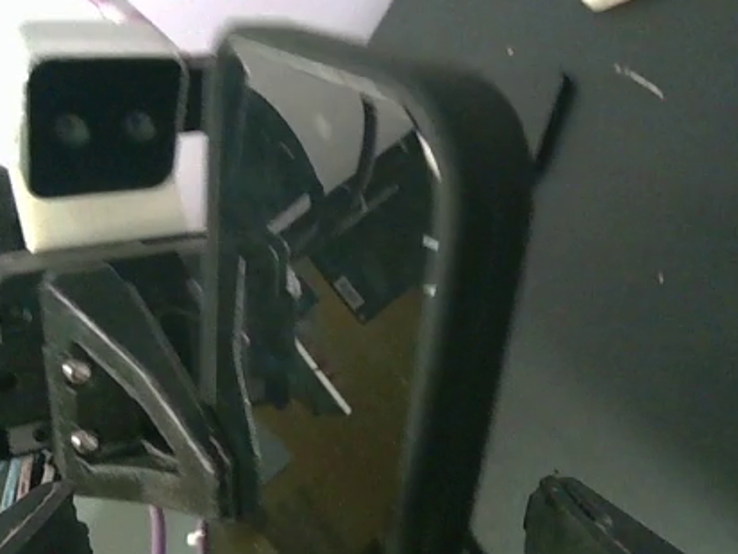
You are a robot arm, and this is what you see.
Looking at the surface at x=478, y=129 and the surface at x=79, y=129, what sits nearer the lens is the surface at x=478, y=129.
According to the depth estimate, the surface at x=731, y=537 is 25.7 cm from the camera.
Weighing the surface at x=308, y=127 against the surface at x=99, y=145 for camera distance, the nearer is the surface at x=308, y=127.
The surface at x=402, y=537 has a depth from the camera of 8.7 cm.
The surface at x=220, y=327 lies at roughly 13.2 cm from the camera.
